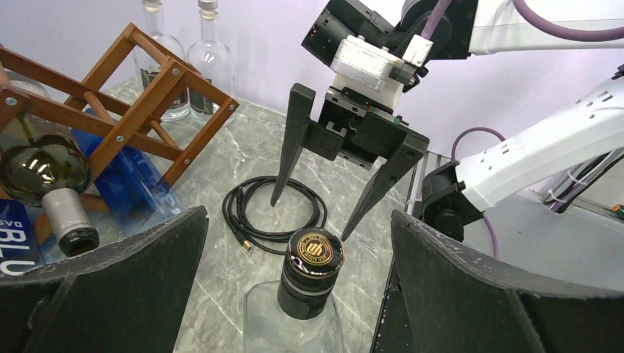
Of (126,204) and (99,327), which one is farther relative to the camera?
(126,204)

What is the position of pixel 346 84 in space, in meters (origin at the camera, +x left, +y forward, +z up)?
(-0.032, 0.281, 0.083)

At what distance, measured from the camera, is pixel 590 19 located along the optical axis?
0.878ft

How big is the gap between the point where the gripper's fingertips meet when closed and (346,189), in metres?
0.46

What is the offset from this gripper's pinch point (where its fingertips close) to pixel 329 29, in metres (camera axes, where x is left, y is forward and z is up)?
(-0.024, 0.170, 0.168)

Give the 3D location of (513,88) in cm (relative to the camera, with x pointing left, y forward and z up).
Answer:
(-39.0, 60.7, 17.3)

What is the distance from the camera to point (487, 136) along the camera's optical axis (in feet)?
2.23

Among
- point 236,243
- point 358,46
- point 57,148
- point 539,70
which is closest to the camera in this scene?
point 358,46

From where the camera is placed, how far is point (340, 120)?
314mm

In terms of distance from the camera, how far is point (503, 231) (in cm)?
59.2

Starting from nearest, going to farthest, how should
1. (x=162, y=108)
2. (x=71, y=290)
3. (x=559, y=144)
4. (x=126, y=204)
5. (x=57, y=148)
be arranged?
(x=71, y=290), (x=57, y=148), (x=559, y=144), (x=126, y=204), (x=162, y=108)

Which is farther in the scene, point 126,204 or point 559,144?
point 126,204

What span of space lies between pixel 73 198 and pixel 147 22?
16.07 inches

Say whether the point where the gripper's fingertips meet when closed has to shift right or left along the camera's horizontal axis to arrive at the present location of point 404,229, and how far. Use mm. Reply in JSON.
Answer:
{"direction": "right", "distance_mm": 43}

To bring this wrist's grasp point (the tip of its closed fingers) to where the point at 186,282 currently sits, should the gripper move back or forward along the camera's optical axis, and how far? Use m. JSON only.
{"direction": "back", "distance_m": 0.023}

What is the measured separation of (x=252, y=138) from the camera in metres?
0.67

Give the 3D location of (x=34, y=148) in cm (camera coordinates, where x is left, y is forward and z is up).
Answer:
(27.5, 31.1, 3.0)

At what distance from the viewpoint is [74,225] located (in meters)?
0.27

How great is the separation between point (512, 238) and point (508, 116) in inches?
9.66

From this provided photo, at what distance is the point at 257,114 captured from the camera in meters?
0.74

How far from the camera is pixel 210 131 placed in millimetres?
464

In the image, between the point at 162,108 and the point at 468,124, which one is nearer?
the point at 162,108

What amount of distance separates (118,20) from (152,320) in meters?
0.79

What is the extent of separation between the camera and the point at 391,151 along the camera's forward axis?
300 millimetres

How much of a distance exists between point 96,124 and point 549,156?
51.4cm

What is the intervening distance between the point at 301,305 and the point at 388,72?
0.546ft

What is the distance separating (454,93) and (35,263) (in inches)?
28.19
